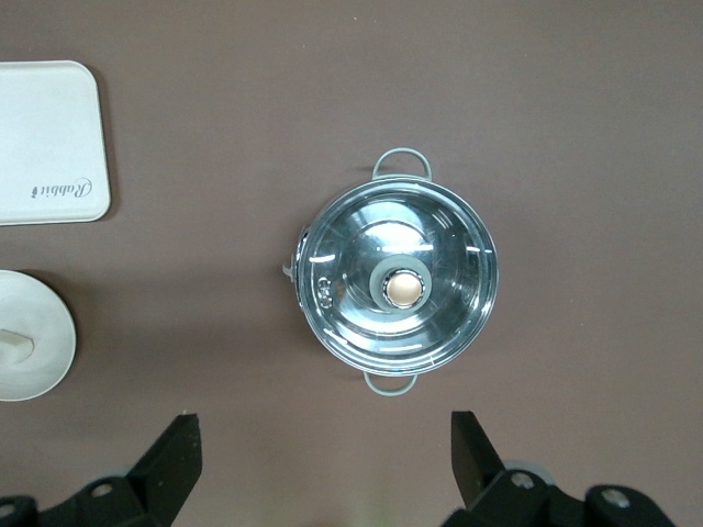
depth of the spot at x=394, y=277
466 mm
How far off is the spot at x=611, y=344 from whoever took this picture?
660 mm
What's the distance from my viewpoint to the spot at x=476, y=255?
548 mm
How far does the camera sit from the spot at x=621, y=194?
629 mm
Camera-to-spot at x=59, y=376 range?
630 mm
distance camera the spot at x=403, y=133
610 mm
